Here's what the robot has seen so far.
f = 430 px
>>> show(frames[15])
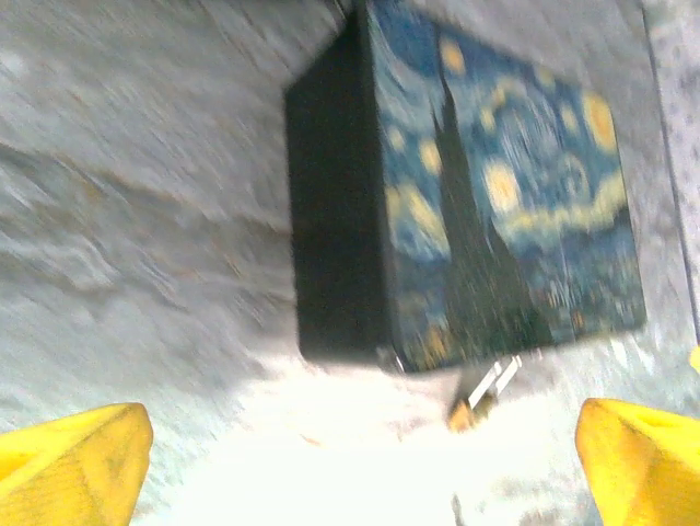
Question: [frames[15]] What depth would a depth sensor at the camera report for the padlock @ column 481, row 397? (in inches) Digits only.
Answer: 11.4

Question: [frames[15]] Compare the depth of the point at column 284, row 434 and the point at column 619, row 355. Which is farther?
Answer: point at column 619, row 355

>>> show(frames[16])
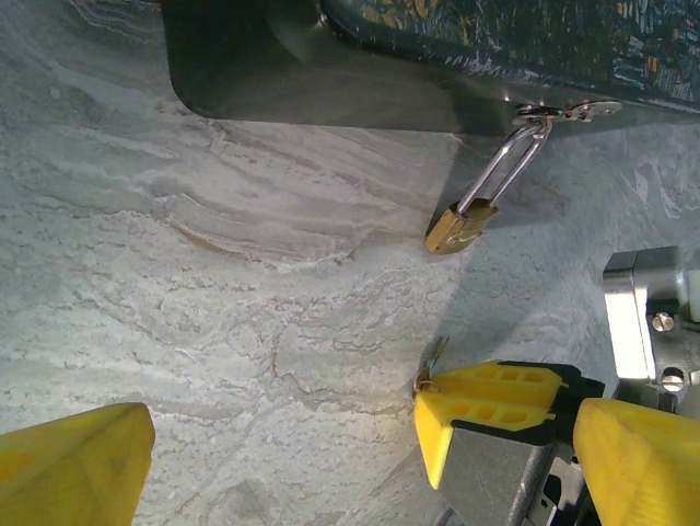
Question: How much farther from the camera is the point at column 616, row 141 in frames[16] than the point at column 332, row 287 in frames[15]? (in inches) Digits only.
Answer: 4.6

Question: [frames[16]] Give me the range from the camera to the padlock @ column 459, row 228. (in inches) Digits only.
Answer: 7.7

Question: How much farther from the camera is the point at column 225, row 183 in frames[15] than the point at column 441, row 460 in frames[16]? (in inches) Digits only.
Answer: 2.1

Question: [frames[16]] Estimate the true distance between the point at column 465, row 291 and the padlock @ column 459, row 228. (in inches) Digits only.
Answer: 2.0

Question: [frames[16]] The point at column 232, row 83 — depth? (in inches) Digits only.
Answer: 4.4

